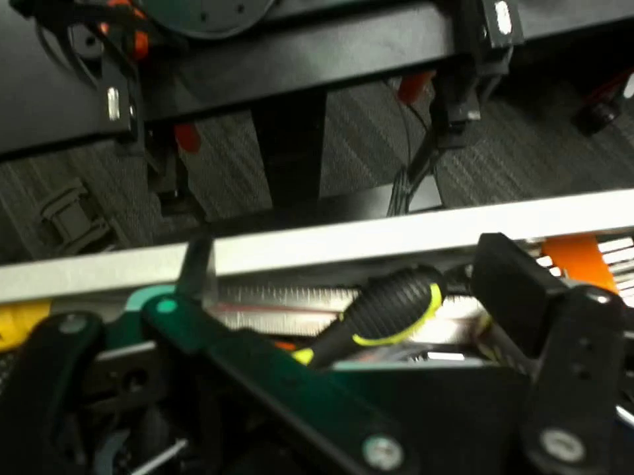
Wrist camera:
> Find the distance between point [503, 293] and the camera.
Approximately 0.143 meters
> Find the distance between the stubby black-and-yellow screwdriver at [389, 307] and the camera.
Approximately 0.291 meters
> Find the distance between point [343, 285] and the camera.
Approximately 0.310 meters
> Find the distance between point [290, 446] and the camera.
Approximately 0.075 meters
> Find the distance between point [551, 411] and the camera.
Approximately 0.076 meters
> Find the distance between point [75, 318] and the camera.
Approximately 0.102 meters
